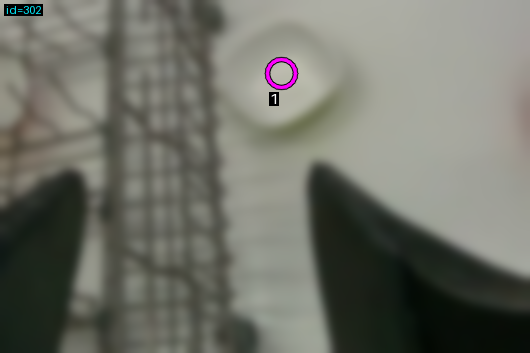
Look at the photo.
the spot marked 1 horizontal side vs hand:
Right.
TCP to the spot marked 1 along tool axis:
30.8 centimeters.
